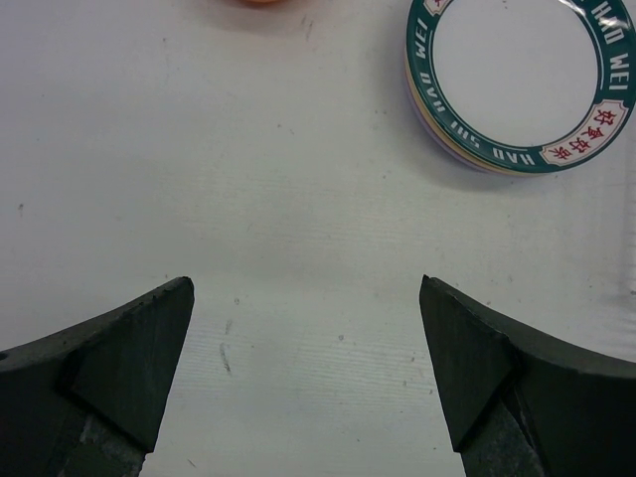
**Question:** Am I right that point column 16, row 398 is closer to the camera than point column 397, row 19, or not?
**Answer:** yep

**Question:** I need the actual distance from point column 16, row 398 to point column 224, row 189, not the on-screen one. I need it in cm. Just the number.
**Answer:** 27.4

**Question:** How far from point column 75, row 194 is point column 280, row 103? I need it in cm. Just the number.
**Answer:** 18.8

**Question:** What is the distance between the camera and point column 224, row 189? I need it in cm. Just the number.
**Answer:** 32.8

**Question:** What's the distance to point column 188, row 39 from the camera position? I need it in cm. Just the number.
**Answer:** 33.4

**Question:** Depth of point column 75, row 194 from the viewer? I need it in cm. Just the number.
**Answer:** 31.8

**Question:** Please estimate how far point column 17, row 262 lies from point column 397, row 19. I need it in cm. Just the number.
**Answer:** 38.8

